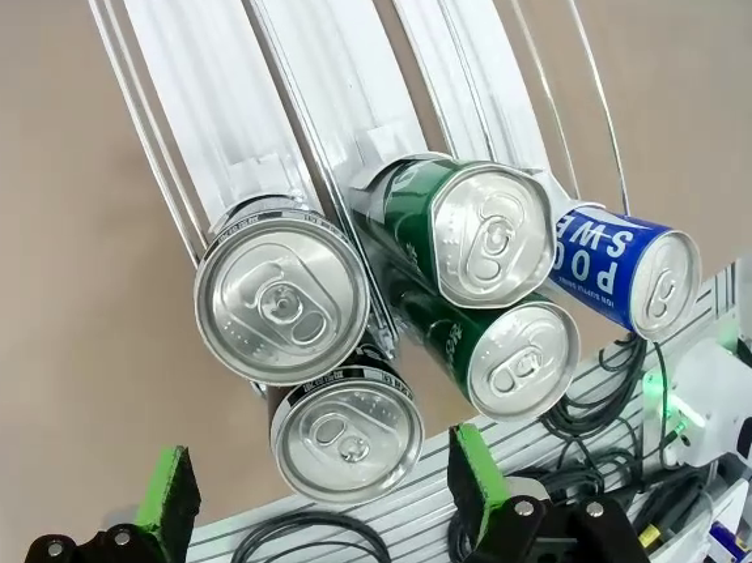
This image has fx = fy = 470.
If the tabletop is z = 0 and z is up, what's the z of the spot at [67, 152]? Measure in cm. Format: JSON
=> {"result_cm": 0.0}
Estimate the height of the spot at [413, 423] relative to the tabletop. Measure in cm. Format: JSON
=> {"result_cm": 14.2}
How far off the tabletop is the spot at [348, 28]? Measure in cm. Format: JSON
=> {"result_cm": 0.0}
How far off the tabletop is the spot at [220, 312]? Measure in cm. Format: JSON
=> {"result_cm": 14.1}
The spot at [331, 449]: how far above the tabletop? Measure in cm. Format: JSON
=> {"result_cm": 14.2}
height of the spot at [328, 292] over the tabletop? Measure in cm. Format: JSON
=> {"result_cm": 14.2}
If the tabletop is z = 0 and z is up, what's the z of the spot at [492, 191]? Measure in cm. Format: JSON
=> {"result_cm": 13.6}
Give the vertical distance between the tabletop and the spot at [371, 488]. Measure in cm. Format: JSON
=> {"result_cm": 14.4}
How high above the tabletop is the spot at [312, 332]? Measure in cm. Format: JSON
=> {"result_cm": 14.3}
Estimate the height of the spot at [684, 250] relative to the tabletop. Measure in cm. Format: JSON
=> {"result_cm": 13.4}
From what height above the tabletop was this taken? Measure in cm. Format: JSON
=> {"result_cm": 28.0}
